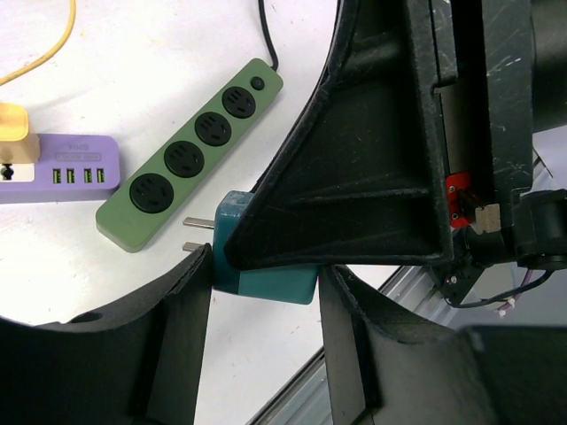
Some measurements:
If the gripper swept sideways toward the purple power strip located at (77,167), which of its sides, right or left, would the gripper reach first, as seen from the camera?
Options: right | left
right
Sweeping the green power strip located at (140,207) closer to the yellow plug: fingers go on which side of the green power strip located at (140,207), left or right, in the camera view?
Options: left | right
right
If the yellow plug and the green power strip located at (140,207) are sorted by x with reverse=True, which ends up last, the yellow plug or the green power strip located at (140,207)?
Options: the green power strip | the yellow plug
the yellow plug
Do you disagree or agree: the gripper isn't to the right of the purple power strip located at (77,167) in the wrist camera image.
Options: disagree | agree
disagree
